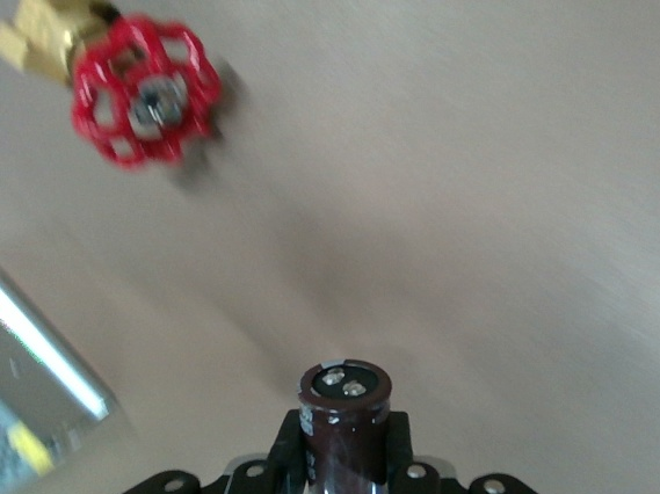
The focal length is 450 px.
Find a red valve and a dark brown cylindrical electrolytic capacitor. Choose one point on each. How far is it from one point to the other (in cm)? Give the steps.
Red valve: at (160, 95), depth ~ 14.7 cm
Dark brown cylindrical electrolytic capacitor: at (343, 394), depth ~ 14.1 cm
Gap in the image plane ~ 11.4 cm
Depth gap = 14.7 - 14.1 = 0.6 cm
Distance = sqrt(gap in the image plane**2 + depth gap**2) = sqrt(11.4**2 + 0.6**2) = 11.4 cm
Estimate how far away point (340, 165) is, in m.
0.179
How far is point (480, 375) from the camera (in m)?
0.202
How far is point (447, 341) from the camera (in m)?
0.198
